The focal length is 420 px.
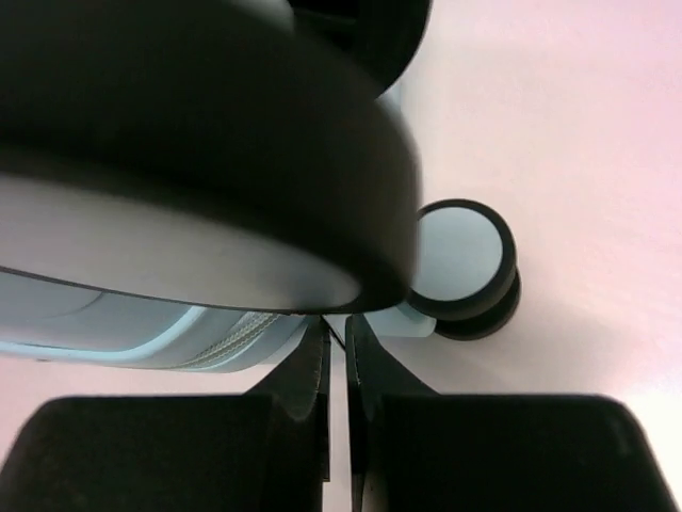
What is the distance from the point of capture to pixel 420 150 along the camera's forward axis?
249 millimetres

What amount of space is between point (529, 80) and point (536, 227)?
86mm

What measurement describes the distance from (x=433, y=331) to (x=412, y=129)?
0.123m

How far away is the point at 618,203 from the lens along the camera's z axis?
195 mm

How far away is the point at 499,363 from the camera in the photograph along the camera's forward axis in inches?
7.87

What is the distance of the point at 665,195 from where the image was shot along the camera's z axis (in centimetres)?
18.7

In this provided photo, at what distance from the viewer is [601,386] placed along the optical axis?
18.0cm

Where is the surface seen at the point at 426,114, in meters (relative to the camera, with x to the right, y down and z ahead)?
(0.047, -0.089, 0.253)

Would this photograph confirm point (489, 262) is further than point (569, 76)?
No

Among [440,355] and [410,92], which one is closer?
[440,355]

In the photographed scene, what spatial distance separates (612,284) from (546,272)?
1.10 inches

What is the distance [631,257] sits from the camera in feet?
0.612

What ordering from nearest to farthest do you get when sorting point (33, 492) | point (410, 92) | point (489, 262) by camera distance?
point (33, 492) → point (489, 262) → point (410, 92)

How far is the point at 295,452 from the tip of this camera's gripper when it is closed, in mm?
101

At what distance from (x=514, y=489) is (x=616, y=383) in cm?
18.4

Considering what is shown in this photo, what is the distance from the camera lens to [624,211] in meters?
0.193

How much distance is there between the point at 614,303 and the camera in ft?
0.607

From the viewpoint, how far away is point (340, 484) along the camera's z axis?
0.118 meters

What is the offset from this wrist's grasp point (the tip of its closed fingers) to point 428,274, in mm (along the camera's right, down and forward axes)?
(34, -16, 16)

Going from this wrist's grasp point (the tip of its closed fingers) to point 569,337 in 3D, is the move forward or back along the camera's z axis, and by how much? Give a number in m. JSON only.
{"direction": "forward", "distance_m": 0.041}

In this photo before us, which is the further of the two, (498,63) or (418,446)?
(498,63)

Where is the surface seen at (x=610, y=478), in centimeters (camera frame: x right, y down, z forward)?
(1.9, 1.6, 3.0)

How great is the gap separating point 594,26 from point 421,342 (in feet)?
0.630

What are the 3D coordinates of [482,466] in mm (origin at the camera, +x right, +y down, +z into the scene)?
(10, 15, 31)

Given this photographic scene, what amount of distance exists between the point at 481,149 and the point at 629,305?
4.23 inches

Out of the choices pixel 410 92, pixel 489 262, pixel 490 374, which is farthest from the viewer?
pixel 410 92

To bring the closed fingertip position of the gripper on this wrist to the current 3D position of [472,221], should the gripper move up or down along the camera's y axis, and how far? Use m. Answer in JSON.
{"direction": "up", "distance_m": 0.037}
